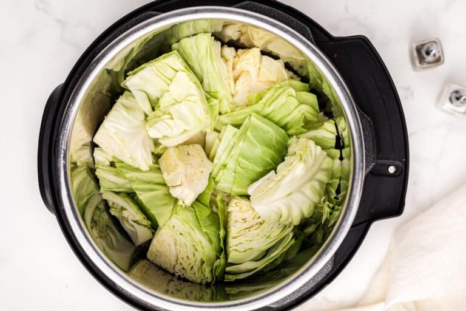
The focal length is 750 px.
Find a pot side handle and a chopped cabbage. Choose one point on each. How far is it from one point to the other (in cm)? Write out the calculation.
Pot side handle: pixel (374, 125), depth ≈ 54.6 cm
Chopped cabbage: pixel (277, 110), depth ≈ 55.9 cm
Difference in the image plane ≈ 7.1 cm
Depth difference = 55.9 − 54.6 = 1.3 cm
Total distance = √(difference in the image plane² + depth difference²) = √(7.1² + 1.3²) = 7.2 cm
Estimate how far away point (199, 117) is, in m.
0.557
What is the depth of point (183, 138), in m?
0.564
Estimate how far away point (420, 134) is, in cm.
61.7
